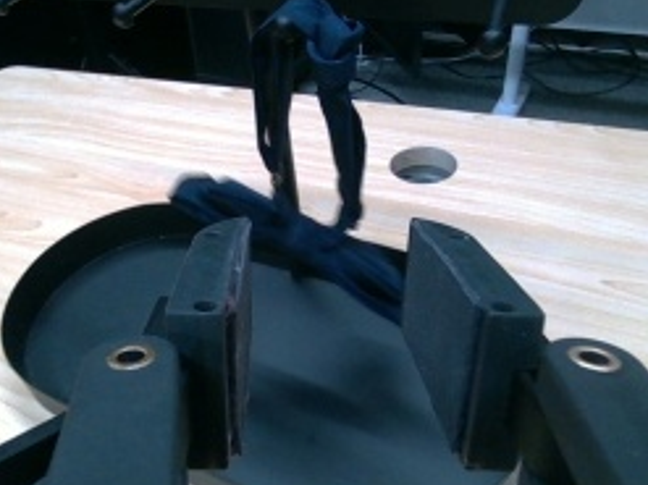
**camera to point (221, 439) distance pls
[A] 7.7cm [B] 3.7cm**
A

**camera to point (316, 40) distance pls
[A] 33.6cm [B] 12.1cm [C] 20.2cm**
C

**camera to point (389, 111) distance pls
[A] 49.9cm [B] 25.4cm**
A

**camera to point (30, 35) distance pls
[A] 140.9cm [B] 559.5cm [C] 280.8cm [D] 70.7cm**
A

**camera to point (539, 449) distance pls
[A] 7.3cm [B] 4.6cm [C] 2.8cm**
A

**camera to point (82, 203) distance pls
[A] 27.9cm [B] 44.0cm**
B

